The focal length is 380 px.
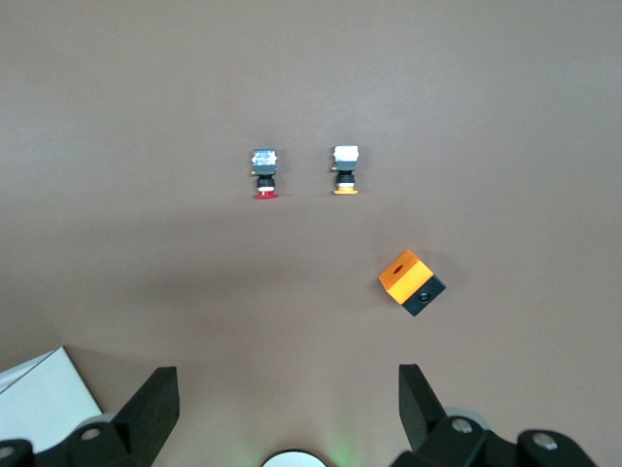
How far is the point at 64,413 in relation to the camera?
0.627m

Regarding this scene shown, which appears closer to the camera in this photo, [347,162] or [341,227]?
[347,162]

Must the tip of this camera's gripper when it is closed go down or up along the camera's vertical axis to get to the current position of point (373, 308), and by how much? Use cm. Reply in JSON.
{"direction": "down", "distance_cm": 7.3}

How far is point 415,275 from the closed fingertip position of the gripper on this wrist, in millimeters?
457

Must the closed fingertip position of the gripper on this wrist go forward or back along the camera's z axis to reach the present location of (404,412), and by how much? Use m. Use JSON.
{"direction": "back", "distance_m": 0.022}

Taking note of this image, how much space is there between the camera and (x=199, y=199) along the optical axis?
2.068ft

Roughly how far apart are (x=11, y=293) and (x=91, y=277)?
0.487ft

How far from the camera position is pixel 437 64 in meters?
0.588

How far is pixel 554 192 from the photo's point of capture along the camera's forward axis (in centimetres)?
63.4

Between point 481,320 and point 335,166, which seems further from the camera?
point 481,320

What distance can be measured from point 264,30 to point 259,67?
0.054 m

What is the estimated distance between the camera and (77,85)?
0.588 m

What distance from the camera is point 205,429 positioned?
2.378 ft

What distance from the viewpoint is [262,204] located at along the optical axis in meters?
0.634

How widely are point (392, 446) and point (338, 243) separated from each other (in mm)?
428

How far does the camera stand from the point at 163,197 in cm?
62.9

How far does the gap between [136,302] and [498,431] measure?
73.3cm

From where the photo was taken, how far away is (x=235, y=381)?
70.3 cm

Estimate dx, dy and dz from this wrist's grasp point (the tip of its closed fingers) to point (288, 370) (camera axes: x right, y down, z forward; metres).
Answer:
(-0.036, 0.192, 0.536)

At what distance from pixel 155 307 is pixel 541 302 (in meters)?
0.697

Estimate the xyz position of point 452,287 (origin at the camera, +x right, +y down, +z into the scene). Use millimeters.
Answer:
(248, 93, 669)

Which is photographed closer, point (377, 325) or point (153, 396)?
point (153, 396)

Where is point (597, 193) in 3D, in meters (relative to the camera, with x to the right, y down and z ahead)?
(0.484, -0.071, 0.635)

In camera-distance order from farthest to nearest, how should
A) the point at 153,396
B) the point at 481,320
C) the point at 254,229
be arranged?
the point at 481,320, the point at 254,229, the point at 153,396

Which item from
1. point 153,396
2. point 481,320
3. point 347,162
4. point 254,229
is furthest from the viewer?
point 481,320

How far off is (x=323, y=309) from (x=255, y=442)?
0.308m

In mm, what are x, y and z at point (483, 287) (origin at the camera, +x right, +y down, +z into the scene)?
(304, 94, 669)
